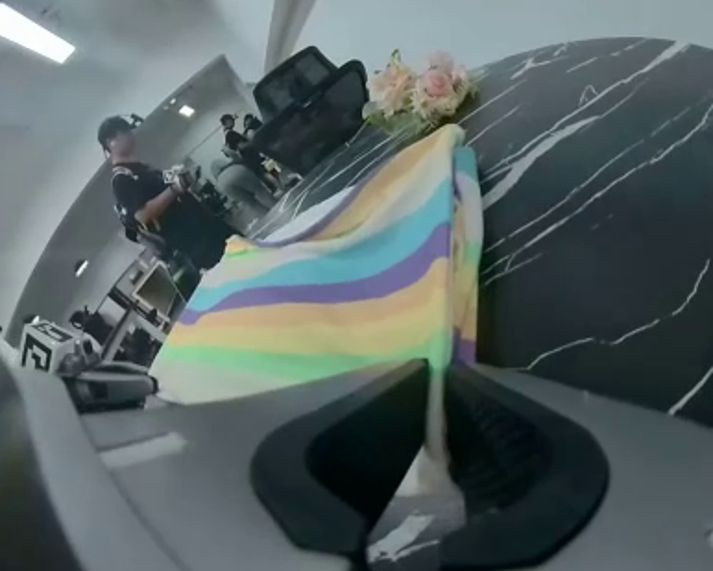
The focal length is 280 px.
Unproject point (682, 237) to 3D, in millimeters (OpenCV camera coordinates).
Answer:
(142, -13, 69)

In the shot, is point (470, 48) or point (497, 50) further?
point (470, 48)

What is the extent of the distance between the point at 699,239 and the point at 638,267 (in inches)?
1.34

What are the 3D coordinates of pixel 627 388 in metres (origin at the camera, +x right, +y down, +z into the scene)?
(0.092, 0.044, 0.070)

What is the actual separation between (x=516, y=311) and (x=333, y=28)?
1.840m

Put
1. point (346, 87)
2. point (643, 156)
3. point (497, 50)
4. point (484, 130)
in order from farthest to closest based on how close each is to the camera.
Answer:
point (346, 87), point (497, 50), point (484, 130), point (643, 156)

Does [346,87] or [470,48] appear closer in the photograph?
[470,48]

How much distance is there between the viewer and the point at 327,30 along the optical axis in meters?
1.279

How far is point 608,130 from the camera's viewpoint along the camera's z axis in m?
0.124

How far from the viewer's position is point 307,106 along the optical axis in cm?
91.0

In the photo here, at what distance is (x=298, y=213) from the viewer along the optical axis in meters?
0.467

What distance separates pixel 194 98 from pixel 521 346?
16.688ft

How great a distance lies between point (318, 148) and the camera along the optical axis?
111.3 cm

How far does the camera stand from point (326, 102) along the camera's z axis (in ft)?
3.057

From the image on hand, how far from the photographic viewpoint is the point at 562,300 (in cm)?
10.5

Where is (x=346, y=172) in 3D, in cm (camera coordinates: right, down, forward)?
(-2.3, -18.3, 44.2)

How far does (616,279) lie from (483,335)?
6.9 centimetres

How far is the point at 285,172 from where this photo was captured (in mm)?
1467

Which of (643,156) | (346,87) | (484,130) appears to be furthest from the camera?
(346,87)

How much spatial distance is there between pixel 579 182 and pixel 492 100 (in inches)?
9.23

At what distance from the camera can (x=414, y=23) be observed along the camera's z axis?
0.756 m

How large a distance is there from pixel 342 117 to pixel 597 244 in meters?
1.156

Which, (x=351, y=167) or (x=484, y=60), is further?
(x=484, y=60)
